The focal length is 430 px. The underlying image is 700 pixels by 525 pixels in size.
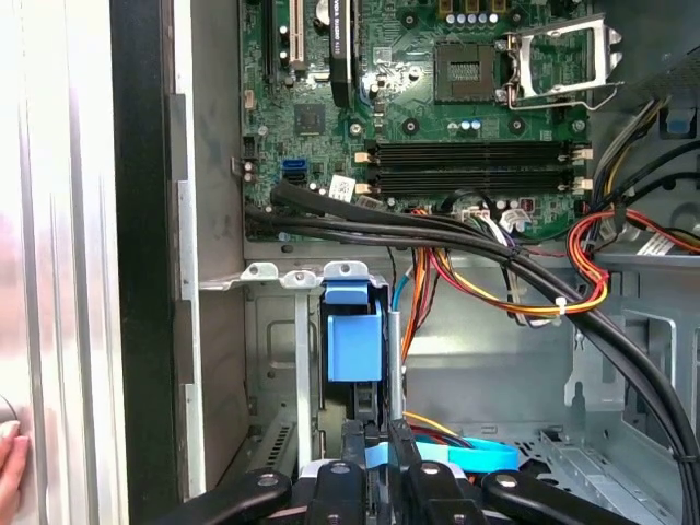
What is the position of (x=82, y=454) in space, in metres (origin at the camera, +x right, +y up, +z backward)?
(-0.212, -0.148, -0.338)

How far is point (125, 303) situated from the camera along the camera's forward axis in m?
0.155

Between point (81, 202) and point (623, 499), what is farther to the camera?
point (81, 202)

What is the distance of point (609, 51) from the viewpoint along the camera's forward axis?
278mm

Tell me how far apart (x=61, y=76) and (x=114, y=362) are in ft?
0.738

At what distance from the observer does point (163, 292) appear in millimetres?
155

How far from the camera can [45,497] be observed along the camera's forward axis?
339 millimetres

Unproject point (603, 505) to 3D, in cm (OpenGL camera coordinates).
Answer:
(13.9, -13.1, -23.5)

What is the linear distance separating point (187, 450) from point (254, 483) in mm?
74

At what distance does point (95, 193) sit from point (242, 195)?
0.398 ft

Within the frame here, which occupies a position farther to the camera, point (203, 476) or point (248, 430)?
point (248, 430)

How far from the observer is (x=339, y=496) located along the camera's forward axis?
3.84 inches

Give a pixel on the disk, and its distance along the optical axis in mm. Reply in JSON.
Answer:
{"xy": [356, 341], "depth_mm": 172}

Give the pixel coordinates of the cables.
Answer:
[547,310]

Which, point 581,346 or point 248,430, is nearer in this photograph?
point 581,346

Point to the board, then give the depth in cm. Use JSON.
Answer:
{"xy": [438, 109], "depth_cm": 30.7}

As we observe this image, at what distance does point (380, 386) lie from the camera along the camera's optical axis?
18.0 centimetres

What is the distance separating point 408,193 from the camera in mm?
305

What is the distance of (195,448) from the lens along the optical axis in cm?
16.4

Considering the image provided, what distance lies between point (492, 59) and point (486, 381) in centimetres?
23.6
